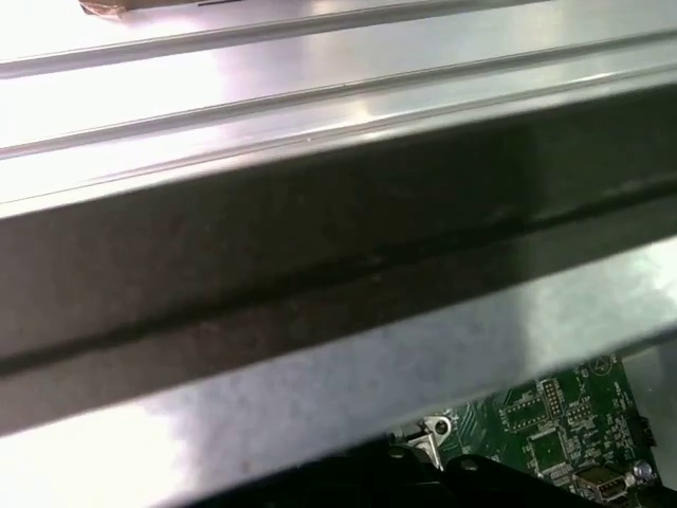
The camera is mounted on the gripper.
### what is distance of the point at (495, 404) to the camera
Close to 185 mm.

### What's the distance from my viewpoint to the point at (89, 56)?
Roughly 191 mm from the viewpoint.

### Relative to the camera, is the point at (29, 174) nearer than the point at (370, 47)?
Yes

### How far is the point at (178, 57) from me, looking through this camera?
It's roughly 199 mm from the lens.

